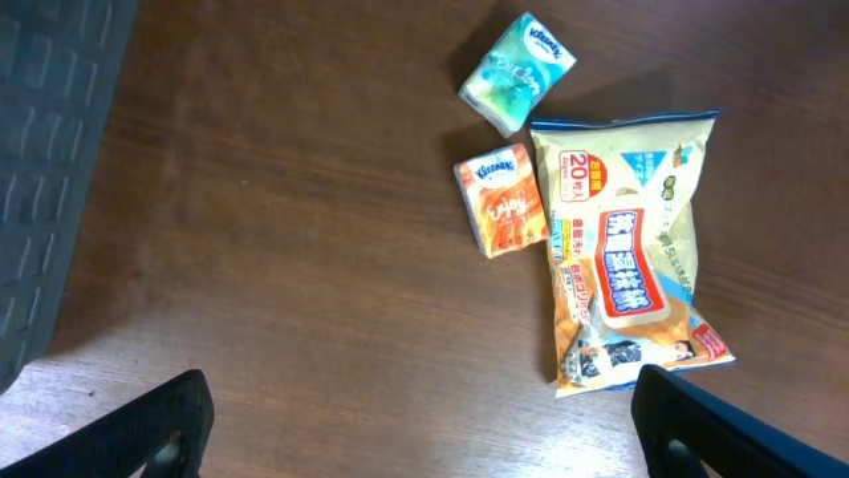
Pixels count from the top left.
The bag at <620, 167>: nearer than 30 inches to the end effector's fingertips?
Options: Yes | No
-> Yes
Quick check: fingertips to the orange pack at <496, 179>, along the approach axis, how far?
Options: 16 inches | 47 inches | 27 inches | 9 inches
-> 9 inches
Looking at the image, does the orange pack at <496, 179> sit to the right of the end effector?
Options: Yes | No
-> Yes
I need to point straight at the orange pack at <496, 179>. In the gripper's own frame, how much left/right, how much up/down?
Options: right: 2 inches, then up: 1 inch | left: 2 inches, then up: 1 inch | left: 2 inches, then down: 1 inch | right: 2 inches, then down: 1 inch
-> right: 2 inches, then down: 1 inch
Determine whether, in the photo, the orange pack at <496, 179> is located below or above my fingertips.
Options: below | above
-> above
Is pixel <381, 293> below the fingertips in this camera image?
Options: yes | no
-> no
